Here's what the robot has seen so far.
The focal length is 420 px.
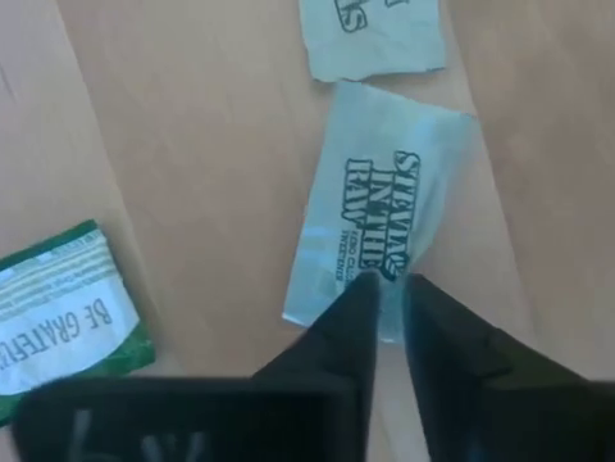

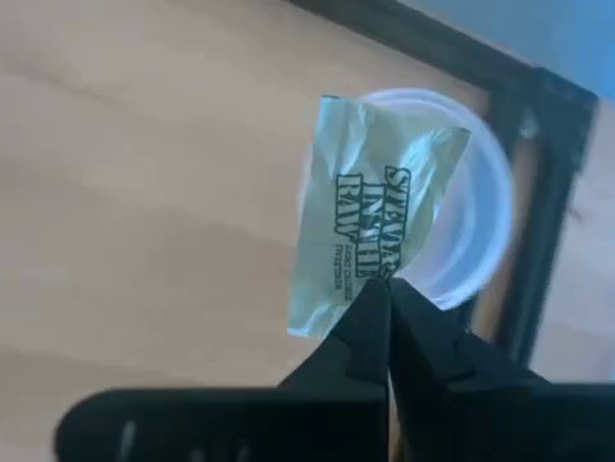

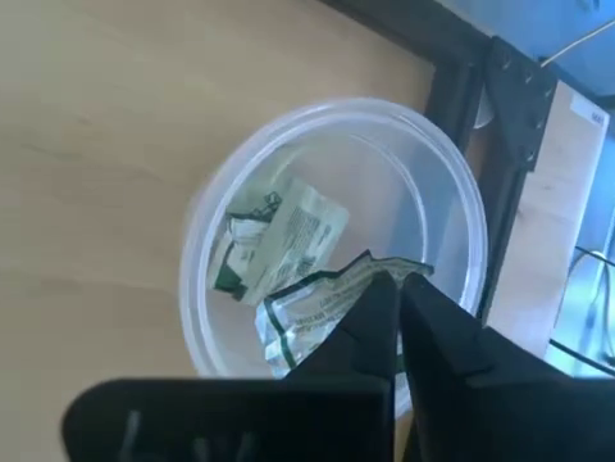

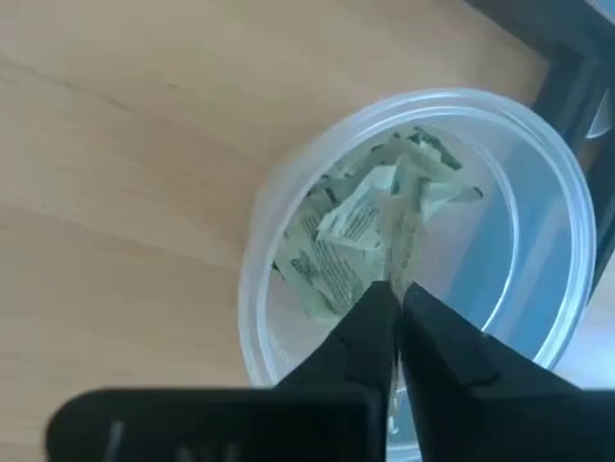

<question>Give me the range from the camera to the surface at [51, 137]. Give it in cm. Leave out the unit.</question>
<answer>15.4</answer>
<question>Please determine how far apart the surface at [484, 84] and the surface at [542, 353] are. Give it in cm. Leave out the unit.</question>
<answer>12.4</answer>
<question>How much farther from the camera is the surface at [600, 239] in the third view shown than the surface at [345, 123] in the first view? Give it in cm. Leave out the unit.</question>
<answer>156.7</answer>
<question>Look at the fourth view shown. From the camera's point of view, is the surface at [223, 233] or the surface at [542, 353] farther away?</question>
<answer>surface at [223, 233]</answer>
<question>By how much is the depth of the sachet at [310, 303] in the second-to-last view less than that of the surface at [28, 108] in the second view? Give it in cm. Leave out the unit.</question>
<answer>11.3</answer>
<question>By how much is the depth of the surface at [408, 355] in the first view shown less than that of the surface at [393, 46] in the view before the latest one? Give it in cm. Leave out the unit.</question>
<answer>11.8</answer>
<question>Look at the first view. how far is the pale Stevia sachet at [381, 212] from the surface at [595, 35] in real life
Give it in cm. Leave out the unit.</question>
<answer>6.5</answer>
